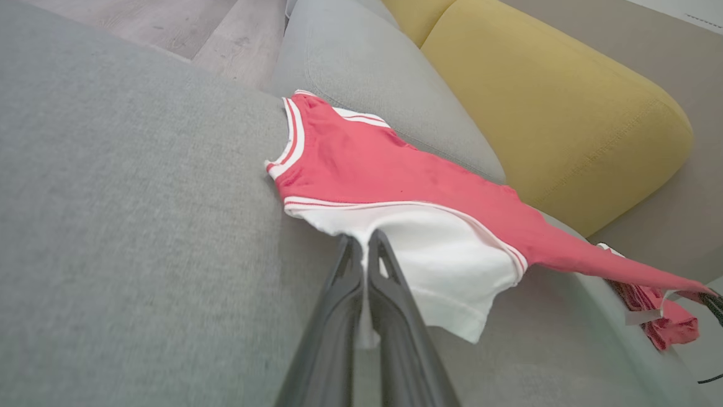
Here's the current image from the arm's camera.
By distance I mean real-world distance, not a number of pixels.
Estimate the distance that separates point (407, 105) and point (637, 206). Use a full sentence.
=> The vector from point (407, 105) to point (637, 206) has a length of 71.1 cm.
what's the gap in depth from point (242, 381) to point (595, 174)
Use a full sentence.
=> Taking point (242, 381) as the reference, point (595, 174) is farther away by 55.5 cm.
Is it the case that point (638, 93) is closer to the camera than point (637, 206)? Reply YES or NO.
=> YES
